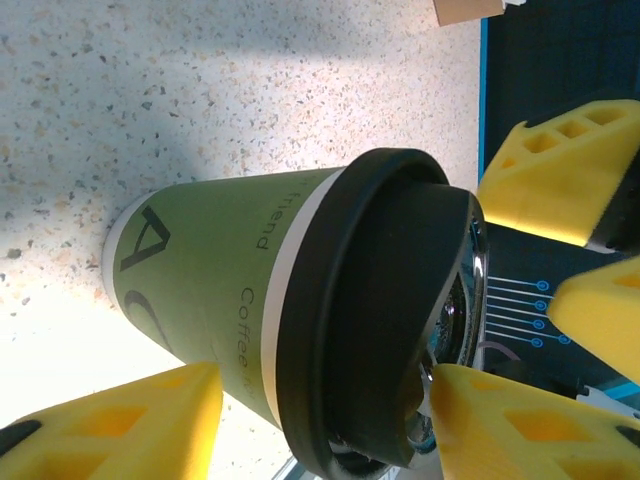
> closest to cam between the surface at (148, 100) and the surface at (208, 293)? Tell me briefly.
The surface at (208, 293), it seems.
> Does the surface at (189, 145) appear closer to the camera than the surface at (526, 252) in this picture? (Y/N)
Y
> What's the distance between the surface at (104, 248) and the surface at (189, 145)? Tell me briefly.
The distance is about 0.056 metres.
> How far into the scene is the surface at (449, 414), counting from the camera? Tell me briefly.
0.080 metres or so.
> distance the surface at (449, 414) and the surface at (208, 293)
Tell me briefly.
My estimate is 0.062 metres.
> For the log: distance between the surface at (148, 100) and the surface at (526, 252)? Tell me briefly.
0.614 metres or so.
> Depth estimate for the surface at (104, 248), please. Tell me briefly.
That's 0.144 metres.
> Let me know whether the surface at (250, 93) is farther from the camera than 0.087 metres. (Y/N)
Y
